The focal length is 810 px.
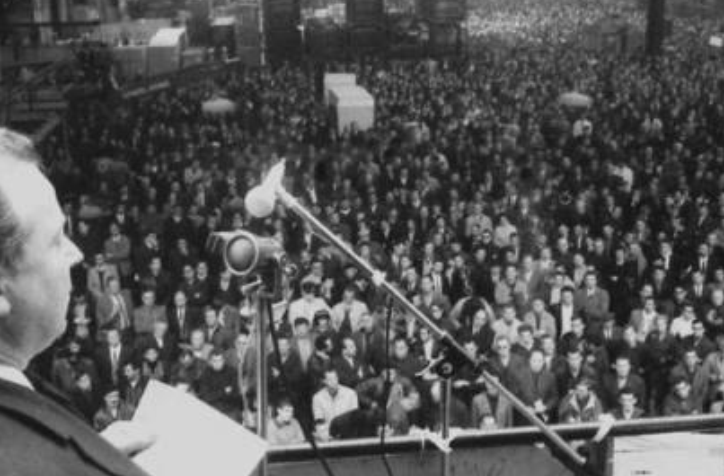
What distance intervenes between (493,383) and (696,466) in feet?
2.26

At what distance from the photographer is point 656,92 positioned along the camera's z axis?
60.9ft

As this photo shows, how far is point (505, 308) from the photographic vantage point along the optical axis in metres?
9.12

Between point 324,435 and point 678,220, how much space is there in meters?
7.30

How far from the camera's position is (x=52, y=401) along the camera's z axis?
148cm

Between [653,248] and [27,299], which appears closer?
[27,299]

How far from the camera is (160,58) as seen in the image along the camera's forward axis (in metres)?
25.1

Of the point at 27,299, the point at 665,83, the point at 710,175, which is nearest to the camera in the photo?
the point at 27,299

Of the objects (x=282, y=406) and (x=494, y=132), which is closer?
(x=282, y=406)

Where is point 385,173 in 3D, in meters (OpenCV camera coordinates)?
(0.37, -1.07, 13.12)

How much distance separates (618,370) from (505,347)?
111cm

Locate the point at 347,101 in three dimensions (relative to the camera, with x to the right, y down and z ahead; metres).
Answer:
(-0.31, -2.91, 16.99)

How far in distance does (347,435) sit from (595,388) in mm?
2495

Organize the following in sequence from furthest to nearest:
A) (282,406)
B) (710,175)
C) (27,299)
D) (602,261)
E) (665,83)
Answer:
(665,83)
(710,175)
(602,261)
(282,406)
(27,299)

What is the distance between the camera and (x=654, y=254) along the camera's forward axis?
11.1 metres

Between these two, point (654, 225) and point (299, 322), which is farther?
point (654, 225)

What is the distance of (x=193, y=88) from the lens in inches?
791

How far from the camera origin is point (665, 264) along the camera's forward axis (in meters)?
11.0

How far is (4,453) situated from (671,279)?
10.4 meters

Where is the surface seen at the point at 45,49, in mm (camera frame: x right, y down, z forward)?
(-8537, -5093, 21178)

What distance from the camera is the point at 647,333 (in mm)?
9137

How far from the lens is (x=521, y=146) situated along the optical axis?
50.7ft

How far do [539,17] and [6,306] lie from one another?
34.1m
